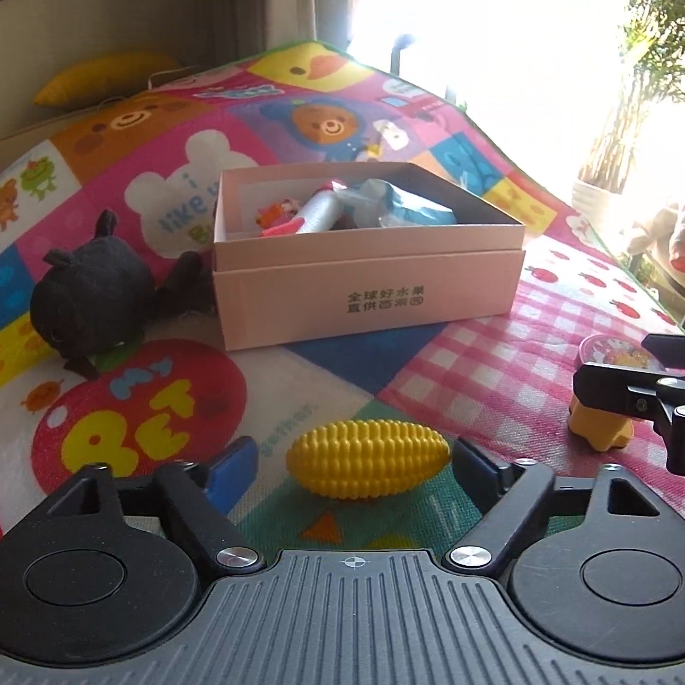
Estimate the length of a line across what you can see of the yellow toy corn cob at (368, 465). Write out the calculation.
True size ≈ 2.9 cm
Edge pixels: (367, 419), (369, 498)
Size in the image = √((369 − 367)² + (498 − 419)²) = 79 px
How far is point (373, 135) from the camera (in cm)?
46.2
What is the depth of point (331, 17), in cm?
80.2
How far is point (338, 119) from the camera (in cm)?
44.8
